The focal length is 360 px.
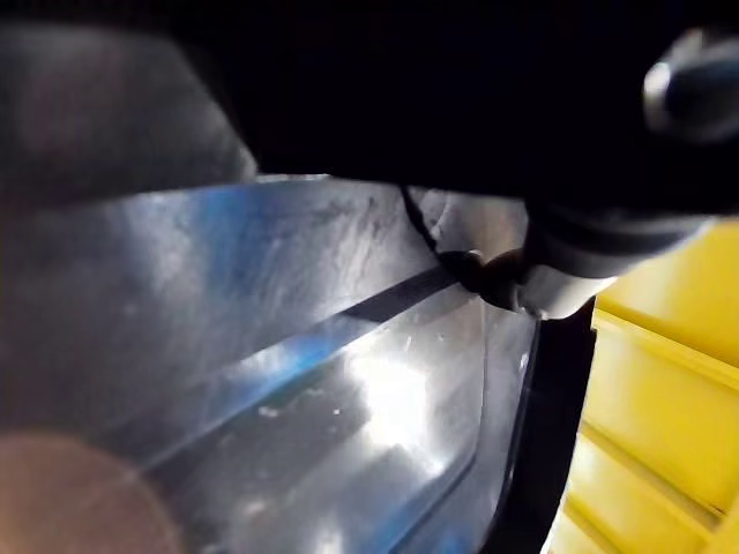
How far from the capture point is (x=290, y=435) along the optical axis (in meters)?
0.153

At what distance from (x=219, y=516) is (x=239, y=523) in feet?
0.040

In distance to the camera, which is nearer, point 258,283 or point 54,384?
point 54,384

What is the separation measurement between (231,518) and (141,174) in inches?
5.55

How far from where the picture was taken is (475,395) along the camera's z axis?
0.180 metres

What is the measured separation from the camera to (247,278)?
9.5 centimetres

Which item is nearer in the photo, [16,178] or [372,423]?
[16,178]

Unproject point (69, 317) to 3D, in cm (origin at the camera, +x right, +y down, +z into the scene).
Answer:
(-5.6, 0.3, 6.4)

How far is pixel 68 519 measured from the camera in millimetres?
92

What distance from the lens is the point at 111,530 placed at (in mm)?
112

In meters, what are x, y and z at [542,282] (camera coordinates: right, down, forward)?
(0.047, -0.005, 0.104)

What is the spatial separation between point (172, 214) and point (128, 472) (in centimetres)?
9.6

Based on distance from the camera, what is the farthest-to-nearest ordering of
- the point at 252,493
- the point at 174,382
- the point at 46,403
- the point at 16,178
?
1. the point at 252,493
2. the point at 174,382
3. the point at 46,403
4. the point at 16,178

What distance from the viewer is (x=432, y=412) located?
0.167m

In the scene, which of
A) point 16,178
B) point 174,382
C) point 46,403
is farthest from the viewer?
point 174,382

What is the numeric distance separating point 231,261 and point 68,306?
0.029 metres

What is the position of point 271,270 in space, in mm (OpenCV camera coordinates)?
(-35, -9, 114)

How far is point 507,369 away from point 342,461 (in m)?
0.104

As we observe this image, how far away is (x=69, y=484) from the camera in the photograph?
0.076 metres

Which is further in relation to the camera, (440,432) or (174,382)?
(440,432)

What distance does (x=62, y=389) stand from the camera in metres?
0.068

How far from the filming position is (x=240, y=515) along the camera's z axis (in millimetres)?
146

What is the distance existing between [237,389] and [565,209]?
0.120 metres
